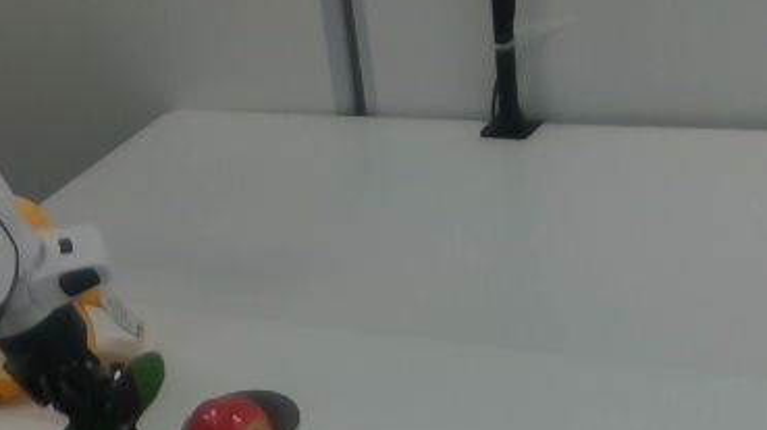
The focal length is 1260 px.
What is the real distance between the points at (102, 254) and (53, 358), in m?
0.103
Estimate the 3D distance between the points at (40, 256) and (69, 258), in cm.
2.3
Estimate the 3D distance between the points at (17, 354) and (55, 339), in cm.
3.4
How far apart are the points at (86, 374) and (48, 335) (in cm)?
5.5
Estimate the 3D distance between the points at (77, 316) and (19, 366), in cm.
6.5
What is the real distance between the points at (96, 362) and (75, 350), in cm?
2.7
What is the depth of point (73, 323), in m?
1.083
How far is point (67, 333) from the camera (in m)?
1.076
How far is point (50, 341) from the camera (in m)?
1.067
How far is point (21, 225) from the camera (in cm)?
102.0
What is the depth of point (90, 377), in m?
1.103
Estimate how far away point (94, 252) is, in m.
1.042
